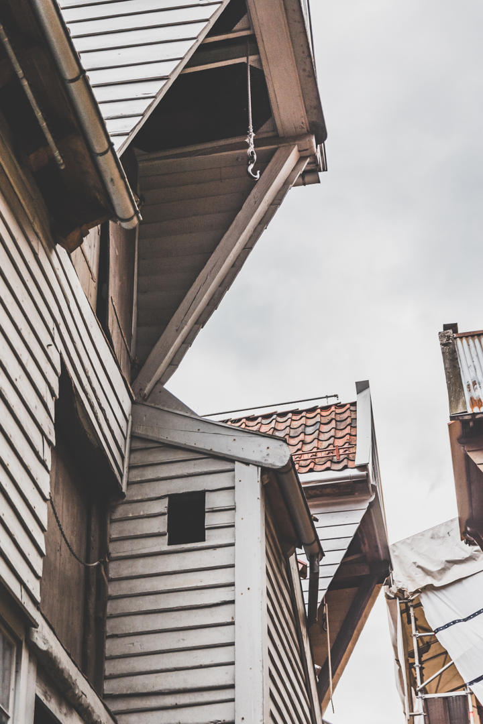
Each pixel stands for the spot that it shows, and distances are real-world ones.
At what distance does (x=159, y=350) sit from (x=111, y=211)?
2909 mm

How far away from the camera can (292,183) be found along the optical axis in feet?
30.3

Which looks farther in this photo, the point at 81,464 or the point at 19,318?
the point at 81,464

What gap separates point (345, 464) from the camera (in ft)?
34.0

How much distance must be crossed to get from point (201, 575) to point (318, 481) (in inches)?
141

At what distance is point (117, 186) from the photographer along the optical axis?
5496mm

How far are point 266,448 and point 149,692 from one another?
2174 millimetres

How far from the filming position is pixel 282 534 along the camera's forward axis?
8.15m

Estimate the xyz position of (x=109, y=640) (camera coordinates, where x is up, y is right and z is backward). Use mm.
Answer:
(-2091, -994, -6551)

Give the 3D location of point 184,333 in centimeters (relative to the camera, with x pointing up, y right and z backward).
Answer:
(28, -56, -850)

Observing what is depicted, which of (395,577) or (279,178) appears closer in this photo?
(279,178)

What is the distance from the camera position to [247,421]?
11.9 metres

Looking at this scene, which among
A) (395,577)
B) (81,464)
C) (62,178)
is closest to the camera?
(62,178)

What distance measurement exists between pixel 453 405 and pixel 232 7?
5.64 m

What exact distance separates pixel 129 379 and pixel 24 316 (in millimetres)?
3300

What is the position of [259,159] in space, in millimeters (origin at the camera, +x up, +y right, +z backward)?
(2181, 199, -9414)

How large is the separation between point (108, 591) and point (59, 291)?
8.17 feet

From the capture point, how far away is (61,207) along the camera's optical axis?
18.5 ft

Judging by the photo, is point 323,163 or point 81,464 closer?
point 81,464

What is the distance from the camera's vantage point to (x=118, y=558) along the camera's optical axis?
702cm

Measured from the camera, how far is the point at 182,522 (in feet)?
26.0

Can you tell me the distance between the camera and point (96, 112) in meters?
5.12

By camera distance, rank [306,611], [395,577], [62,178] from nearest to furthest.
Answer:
[62,178]
[306,611]
[395,577]
